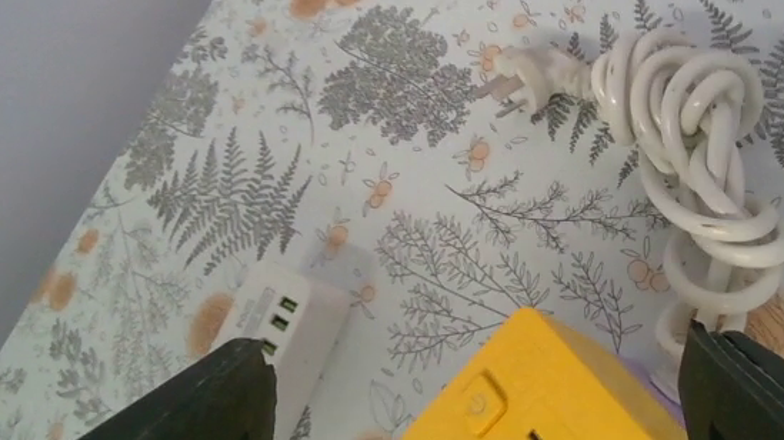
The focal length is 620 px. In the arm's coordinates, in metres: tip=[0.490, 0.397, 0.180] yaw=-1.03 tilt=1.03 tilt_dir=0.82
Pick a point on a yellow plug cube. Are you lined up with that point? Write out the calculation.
Yellow plug cube: at (543, 420)
Going straight down, the gripper lands at: (618, 421)
Gap right in the image ≈ -0.021 m
Gap up in the image ≈ 0.001 m
Image right, in the arm's axes = (cos(yaw), sin(yaw)) = (cos(-1.03), sin(-1.03)) = (0.515, -0.857)
Image up, in the arm's axes = (-sin(yaw), cos(yaw)) = (0.857, 0.515)
Move = gap right × image right + gap up × image up = -0.021 × (0.515, -0.857) + 0.001 × (0.857, 0.515) = (-0.010, 0.019) m
New position = tip + move = (0.490, 0.397) + (-0.010, 0.019) = (0.480, 0.416) m
Length of the move = √((-0.010)² + 0.019²) = 0.021 m
Lined up (within 0.02 m)? 0.021 ≥ 0.02, so no
